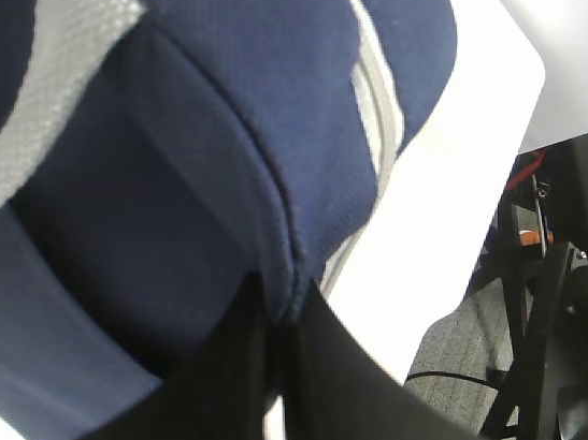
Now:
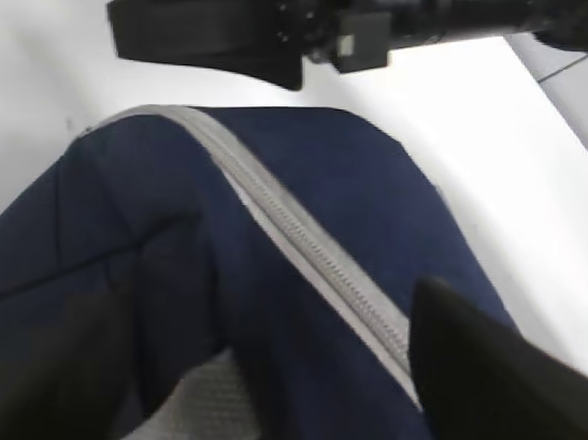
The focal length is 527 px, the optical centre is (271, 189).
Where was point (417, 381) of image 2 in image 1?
on the gripper
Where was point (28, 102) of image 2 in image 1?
out of view
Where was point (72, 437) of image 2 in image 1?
on the gripper
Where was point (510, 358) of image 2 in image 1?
on the gripper
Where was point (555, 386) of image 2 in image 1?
on the gripper
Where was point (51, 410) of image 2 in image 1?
on the gripper
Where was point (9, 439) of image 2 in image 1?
on the gripper
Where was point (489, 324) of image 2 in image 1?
on the gripper
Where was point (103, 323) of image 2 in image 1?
on the gripper
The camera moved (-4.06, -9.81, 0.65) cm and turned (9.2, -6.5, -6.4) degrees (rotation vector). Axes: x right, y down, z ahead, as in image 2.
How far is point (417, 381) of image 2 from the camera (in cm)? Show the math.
Match in image 1: it moves with the camera, so can't triangulate
Depth ≈ 11.8 cm
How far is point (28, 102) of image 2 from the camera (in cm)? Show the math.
Match in image 1: out of view, so can't triangulate
Depth ≈ 35.2 cm
